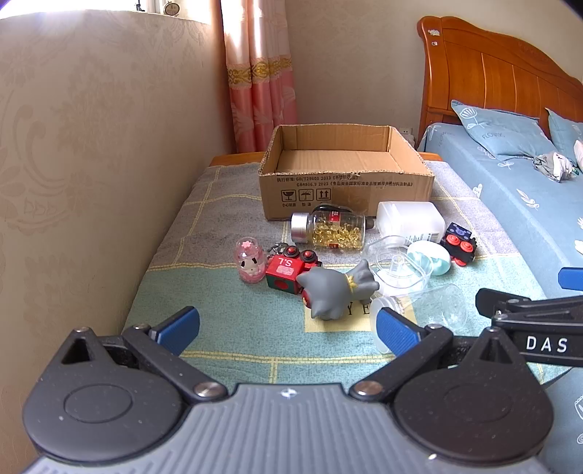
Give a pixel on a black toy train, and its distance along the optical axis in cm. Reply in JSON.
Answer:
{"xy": [459, 244], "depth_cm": 30.7}

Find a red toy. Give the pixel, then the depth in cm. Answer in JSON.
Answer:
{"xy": [290, 272], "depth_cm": 29.4}

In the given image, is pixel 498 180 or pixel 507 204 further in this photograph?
pixel 498 180

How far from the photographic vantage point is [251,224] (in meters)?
0.405

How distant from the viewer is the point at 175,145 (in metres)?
0.461

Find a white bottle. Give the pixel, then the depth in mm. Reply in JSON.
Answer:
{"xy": [410, 221], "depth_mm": 327}

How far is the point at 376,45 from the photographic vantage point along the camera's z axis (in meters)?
1.085

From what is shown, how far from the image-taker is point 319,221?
0.337 metres

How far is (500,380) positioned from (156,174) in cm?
46.4

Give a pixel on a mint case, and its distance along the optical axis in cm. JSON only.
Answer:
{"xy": [428, 257], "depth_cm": 30.3}

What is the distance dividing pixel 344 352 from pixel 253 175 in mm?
379

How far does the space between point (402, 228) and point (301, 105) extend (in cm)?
125.1

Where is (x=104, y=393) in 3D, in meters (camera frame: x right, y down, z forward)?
(-0.046, 0.037, 0.048)

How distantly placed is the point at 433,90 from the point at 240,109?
1.014 m

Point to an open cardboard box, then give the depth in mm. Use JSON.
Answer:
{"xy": [346, 193], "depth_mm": 370}

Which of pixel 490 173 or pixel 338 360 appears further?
pixel 490 173

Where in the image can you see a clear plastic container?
[397,268]

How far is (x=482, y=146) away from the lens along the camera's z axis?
94.5 centimetres

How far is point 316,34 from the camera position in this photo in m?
1.068

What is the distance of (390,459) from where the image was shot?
0.119ft

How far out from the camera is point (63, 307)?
193mm

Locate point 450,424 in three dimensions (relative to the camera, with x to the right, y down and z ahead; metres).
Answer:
(0.035, 0.038, 0.041)

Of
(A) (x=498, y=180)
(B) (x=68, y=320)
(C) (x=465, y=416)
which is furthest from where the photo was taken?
(A) (x=498, y=180)
